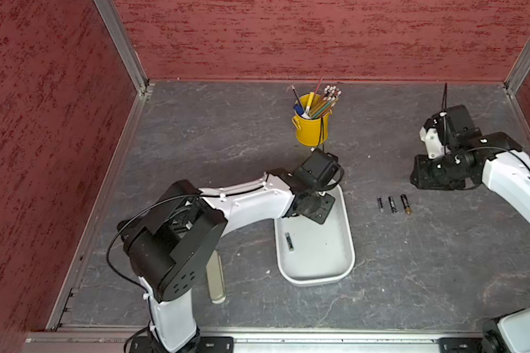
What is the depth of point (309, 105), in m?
1.04
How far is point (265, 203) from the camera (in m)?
0.60
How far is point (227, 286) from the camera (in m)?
0.84
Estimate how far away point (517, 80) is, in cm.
123.5
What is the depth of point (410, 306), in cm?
82.1
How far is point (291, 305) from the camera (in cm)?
81.8
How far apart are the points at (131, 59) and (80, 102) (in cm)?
26.5
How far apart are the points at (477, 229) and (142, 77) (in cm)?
106.0
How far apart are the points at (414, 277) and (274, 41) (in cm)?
73.1
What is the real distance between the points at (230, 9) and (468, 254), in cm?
86.0
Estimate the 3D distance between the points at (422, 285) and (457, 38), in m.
0.70
